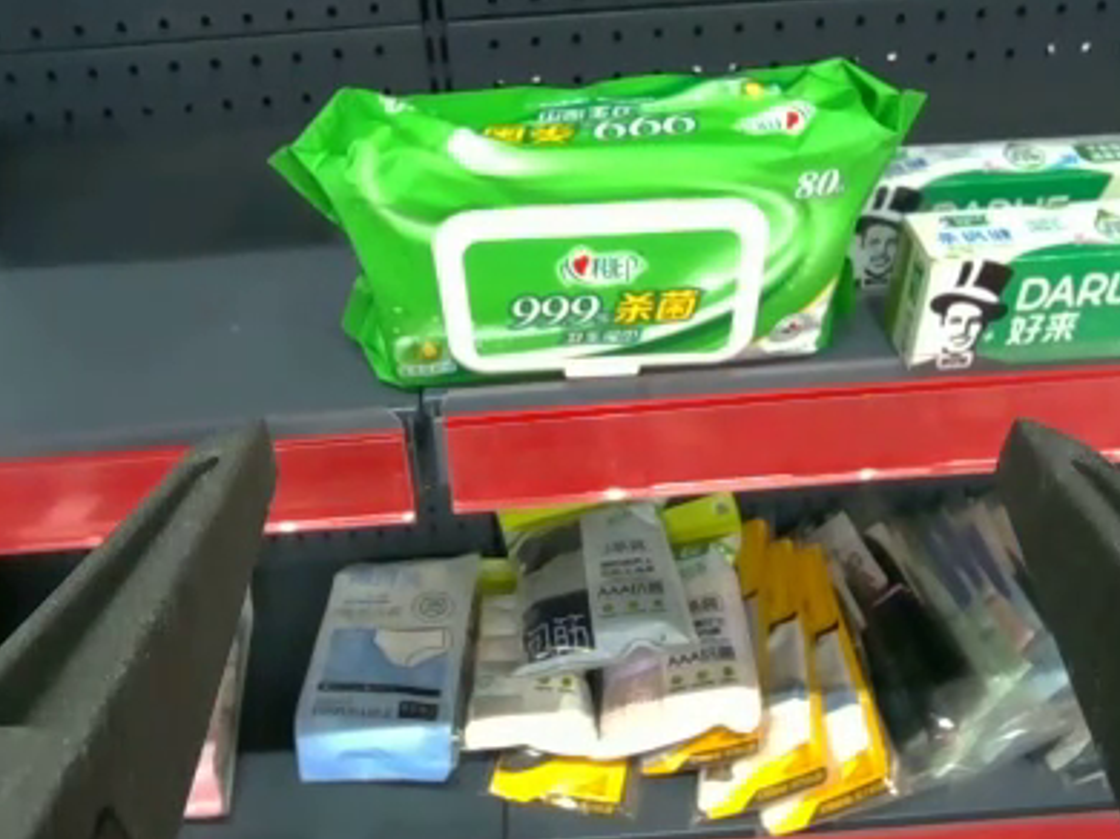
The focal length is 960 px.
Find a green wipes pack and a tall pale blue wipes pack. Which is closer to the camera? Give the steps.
Green wipes pack: at (598, 228), depth ≈ 32.3 cm
Tall pale blue wipes pack: at (380, 691), depth ≈ 72.6 cm
Comparison: 32.3 < 72.6
Closer to the camera: green wipes pack
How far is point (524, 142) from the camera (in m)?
0.323
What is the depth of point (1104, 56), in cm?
59.8
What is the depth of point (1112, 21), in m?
0.586
